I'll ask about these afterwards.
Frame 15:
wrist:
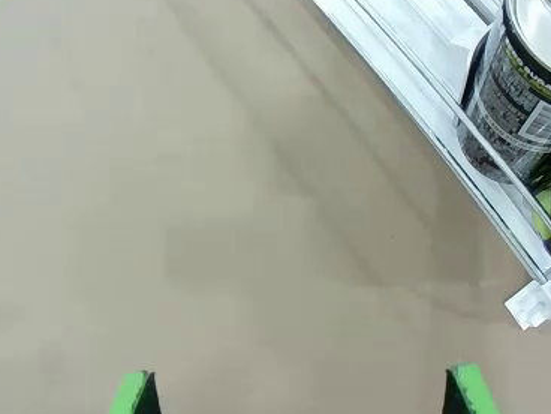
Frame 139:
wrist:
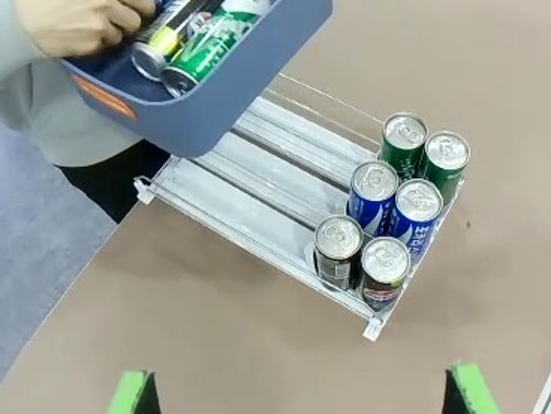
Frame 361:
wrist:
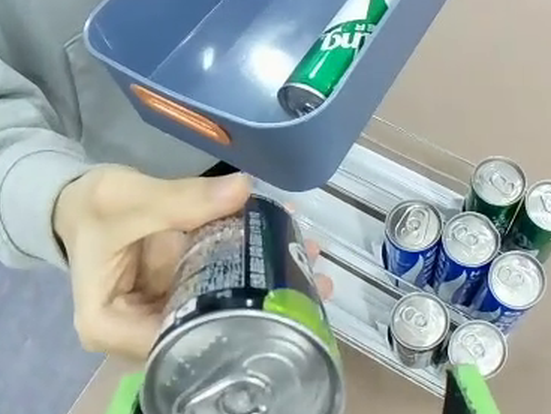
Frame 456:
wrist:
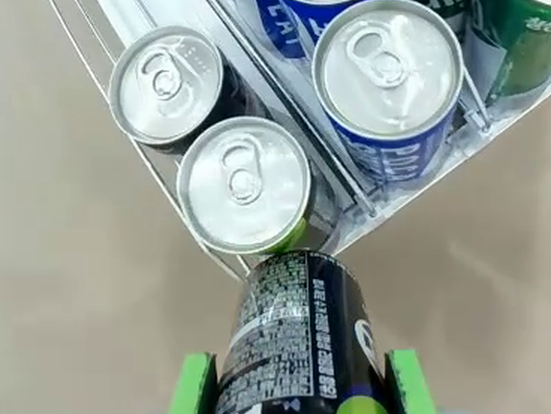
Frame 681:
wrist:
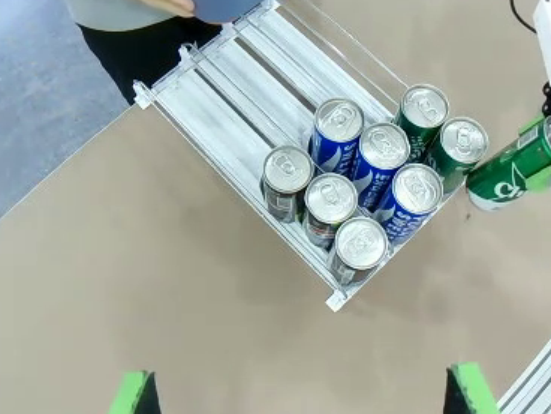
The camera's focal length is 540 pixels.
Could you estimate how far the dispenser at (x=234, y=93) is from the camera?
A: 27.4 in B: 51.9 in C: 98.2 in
A: 27.4 in

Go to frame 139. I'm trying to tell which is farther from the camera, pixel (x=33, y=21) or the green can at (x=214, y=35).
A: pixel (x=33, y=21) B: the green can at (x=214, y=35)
B: the green can at (x=214, y=35)

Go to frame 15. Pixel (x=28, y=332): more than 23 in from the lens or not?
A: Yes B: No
B: No

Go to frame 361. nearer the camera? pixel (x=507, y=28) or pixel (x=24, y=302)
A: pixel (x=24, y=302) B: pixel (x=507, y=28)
B: pixel (x=507, y=28)

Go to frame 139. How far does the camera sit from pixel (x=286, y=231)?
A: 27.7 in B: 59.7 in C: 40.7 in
A: 27.7 in

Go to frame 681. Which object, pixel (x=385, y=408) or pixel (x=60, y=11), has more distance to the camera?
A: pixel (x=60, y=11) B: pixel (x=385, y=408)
A: pixel (x=60, y=11)

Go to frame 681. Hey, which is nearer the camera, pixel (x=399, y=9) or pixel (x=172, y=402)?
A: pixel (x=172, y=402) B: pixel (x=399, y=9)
A: pixel (x=172, y=402)

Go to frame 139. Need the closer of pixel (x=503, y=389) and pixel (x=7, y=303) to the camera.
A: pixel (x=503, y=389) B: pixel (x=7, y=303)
A: pixel (x=503, y=389)

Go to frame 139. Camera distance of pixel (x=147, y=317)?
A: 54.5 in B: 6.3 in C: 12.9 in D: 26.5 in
D: 26.5 in

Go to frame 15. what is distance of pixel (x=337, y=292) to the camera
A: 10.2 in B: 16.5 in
A: 10.2 in

